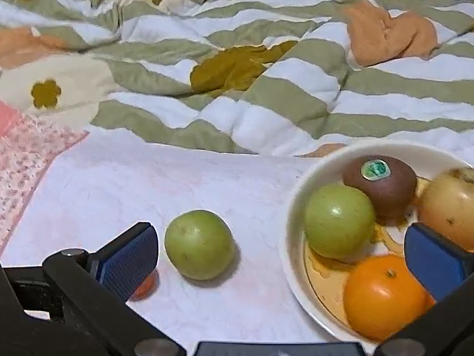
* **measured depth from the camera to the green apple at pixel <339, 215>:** 29.9 cm
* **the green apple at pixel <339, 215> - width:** 5.2 cm
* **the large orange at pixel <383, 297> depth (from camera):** 25.1 cm
